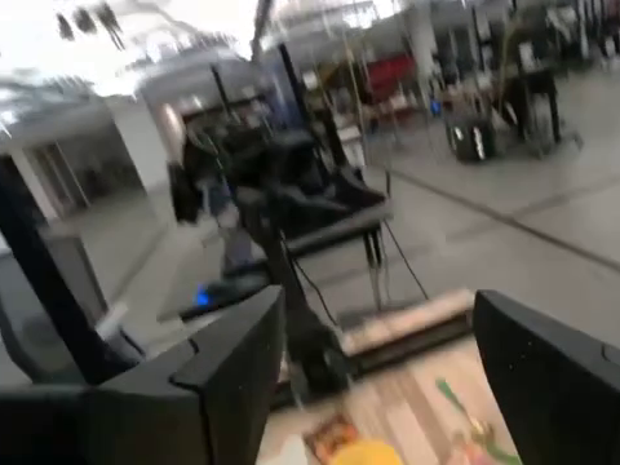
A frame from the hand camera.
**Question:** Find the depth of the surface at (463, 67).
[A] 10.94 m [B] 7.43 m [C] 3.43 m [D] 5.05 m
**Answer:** D

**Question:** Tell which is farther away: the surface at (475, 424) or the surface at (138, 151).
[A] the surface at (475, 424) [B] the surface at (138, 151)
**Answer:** B

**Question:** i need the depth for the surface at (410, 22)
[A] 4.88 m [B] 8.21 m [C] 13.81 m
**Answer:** A

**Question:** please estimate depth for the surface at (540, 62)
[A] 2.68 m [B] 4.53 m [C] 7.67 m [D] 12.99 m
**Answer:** B

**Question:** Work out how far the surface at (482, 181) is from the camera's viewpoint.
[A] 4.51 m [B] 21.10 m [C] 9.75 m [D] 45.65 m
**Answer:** A

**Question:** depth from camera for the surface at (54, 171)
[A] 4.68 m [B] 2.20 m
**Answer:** A

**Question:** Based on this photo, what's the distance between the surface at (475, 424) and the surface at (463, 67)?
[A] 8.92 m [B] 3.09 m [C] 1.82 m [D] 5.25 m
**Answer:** D

